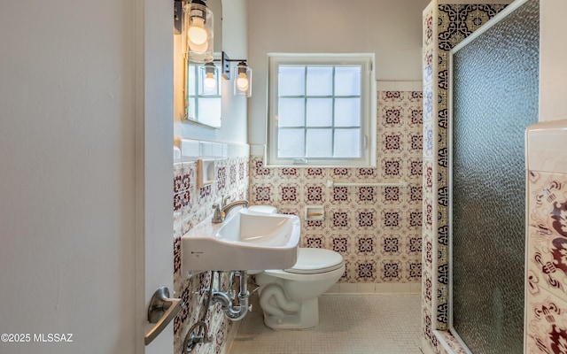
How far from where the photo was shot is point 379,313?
6.61 feet

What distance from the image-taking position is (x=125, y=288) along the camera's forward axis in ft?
1.43

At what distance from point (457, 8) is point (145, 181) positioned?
164 cm

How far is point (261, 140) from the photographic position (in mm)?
2289

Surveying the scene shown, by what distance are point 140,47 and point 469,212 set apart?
1380mm

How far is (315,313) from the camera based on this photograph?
72.7 inches

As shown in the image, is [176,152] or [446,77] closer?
[176,152]

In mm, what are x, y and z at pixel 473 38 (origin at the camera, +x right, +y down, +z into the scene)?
(817, -596, 1238)

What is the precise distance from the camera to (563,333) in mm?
564

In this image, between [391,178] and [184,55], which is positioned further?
[391,178]

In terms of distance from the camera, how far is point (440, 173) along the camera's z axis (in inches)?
57.1

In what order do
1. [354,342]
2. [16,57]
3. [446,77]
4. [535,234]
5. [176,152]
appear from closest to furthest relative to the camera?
1. [16,57]
2. [535,234]
3. [176,152]
4. [446,77]
5. [354,342]

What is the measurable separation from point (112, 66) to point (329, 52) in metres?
2.12

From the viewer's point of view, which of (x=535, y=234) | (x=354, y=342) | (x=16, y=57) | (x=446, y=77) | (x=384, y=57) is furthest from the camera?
(x=384, y=57)

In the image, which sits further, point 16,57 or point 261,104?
point 261,104

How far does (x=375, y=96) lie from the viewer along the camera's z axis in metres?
2.28

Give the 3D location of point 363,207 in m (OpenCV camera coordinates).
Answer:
(0.63, 0.24, 2.28)

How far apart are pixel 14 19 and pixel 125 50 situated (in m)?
0.17

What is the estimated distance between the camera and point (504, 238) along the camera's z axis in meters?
1.03

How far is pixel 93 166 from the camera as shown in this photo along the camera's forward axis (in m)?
0.37

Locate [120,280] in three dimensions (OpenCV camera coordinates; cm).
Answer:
(-24, 15, 43)

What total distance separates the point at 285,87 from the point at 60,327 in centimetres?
228

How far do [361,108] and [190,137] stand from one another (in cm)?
169
